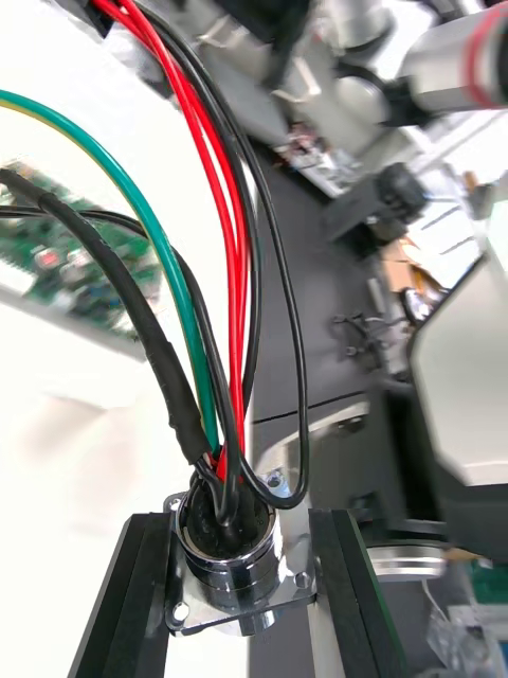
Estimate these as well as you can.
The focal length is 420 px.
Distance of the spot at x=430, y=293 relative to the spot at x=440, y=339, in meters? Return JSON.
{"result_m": 2.899}
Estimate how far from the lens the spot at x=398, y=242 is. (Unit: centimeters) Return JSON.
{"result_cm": 292.2}
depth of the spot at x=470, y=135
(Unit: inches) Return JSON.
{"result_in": 110.8}
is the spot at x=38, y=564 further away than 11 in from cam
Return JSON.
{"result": true}
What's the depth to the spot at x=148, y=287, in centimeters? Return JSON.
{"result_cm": 43.7}
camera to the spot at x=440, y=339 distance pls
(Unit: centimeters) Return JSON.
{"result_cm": 31.0}
